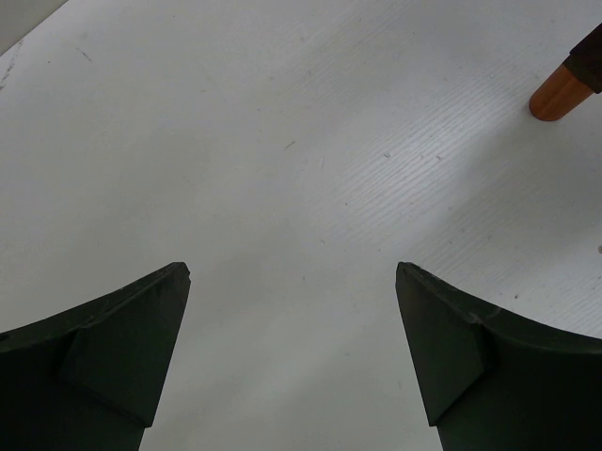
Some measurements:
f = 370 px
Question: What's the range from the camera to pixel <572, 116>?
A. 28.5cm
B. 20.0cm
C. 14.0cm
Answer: A

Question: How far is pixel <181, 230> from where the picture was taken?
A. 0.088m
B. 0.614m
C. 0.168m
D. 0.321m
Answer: D

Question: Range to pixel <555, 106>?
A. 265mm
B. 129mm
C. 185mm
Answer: A

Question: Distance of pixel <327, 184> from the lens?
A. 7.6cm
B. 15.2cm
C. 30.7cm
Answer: C

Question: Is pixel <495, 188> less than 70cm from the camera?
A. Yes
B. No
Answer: A

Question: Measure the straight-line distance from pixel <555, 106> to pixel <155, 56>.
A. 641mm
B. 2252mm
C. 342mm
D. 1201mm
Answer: C

